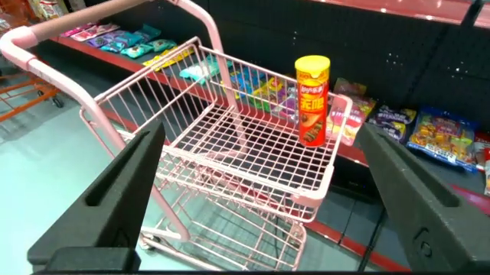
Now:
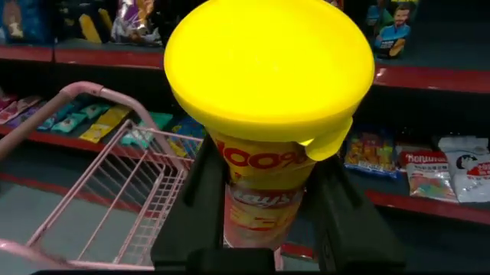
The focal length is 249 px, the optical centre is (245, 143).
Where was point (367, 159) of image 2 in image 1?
[437, 144]
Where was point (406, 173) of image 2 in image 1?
[483, 171]
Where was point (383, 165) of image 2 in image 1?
[456, 154]
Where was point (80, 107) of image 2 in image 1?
[149, 40]
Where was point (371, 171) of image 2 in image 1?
[440, 157]
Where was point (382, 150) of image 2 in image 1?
[458, 140]
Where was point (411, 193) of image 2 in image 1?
[486, 192]
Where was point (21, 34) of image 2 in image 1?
out of view
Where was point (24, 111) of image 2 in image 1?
[102, 34]
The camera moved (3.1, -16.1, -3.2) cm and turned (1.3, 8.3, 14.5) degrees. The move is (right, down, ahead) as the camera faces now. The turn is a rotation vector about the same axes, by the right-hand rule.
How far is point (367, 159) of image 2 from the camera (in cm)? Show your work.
Match in image 1: (437, 144)
Lens distortion: small
Corrected for the turn = (437, 144) rotated by (-1.3, -8.3, -14.5) degrees = (381, 110)
Shift in y = 110 - 159 = -49 px
Pixels from centre = 110 - 143 = -33 px
Depth = (focal length · move down - pixels from centre · move ahead) / shift = (249 · (-16.1) - (-33) · (-3.2)) / (-49) = (-4008.9 - 105.6) / (-49) = -4114.5 / (-49) = 84.0 cm
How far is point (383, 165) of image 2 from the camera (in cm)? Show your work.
Match in image 1: (456, 154)
Lens distortion: small
Corrected for the turn = (456, 154) rotated by (-1.3, -8.3, -14.5) degrees = (398, 115)
Shift in y = 115 - 165 = -50 px
Pixels from centre = 115 - 143 = -28 px
Depth = (focal length · move down - pixels from centre · move ahead) / shift = (249 · (-16.1) - (-28) · (-3.2)) / (-50) = (-4008.9 - 89.6) / (-50) = -4098.5 / (-50) = 82.0 cm
